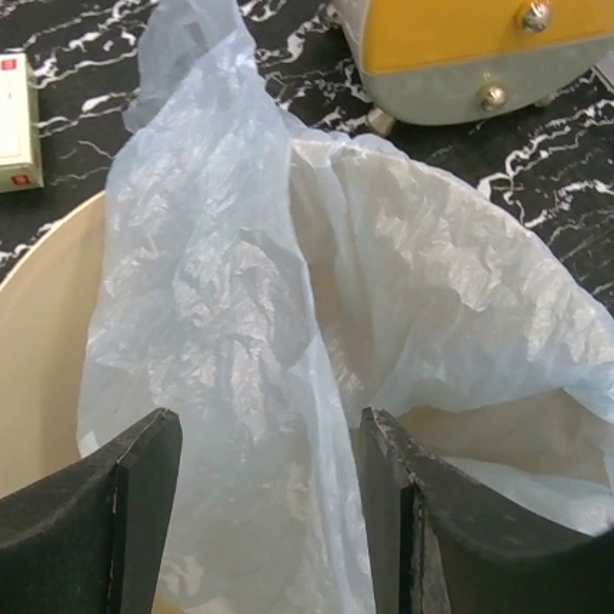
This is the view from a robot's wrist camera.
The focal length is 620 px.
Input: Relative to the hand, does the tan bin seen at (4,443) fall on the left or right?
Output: left
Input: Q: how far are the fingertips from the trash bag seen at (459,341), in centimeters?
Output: 11.2 centimeters
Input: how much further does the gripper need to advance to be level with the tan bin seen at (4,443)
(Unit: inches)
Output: 1.3 inches
